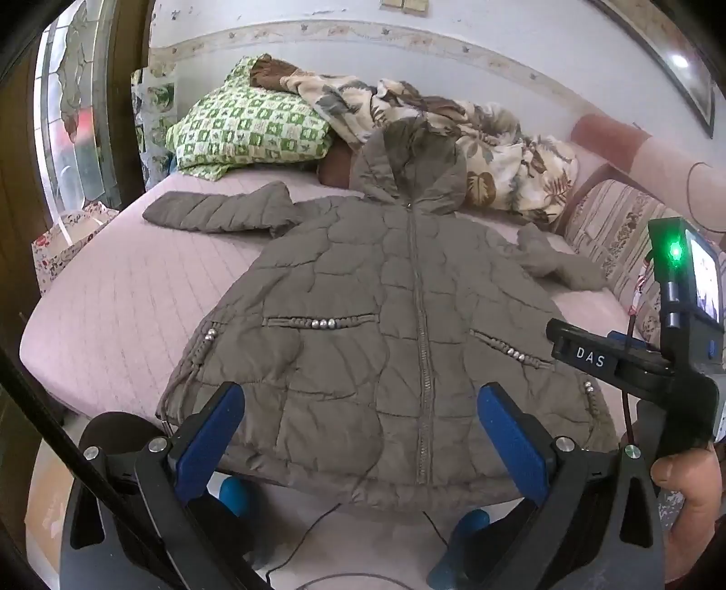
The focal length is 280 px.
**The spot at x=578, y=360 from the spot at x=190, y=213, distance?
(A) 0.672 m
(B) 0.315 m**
A

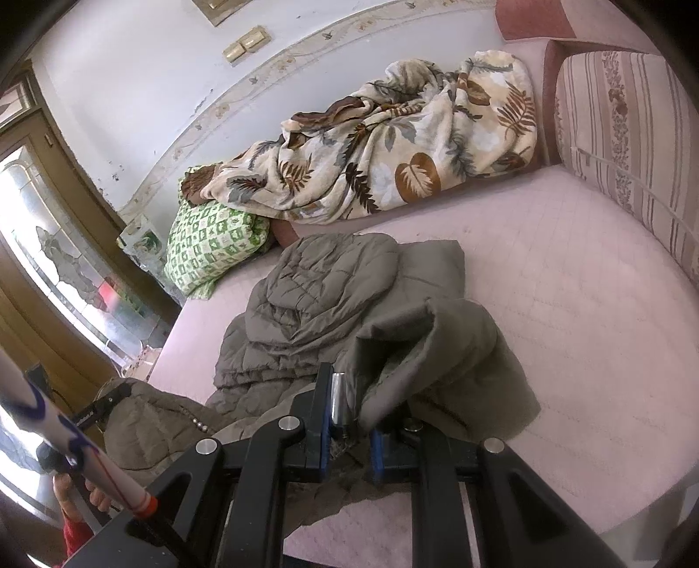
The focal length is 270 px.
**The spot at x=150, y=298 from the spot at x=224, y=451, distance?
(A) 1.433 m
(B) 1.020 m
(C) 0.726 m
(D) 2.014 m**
A

